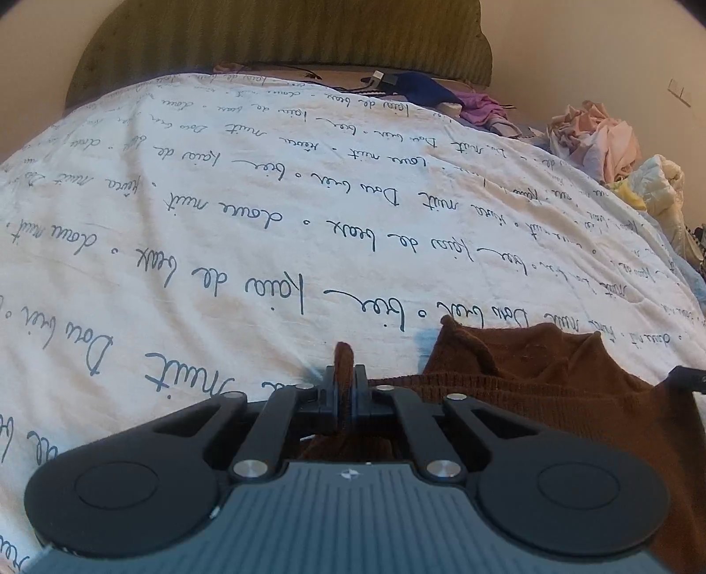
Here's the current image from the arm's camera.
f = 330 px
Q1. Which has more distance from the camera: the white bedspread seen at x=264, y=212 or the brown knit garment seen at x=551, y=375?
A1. The white bedspread.

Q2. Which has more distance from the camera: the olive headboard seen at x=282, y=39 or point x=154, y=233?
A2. The olive headboard seen at x=282, y=39.

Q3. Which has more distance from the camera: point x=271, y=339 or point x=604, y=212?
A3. Point x=604, y=212.

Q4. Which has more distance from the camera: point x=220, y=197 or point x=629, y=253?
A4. Point x=629, y=253.

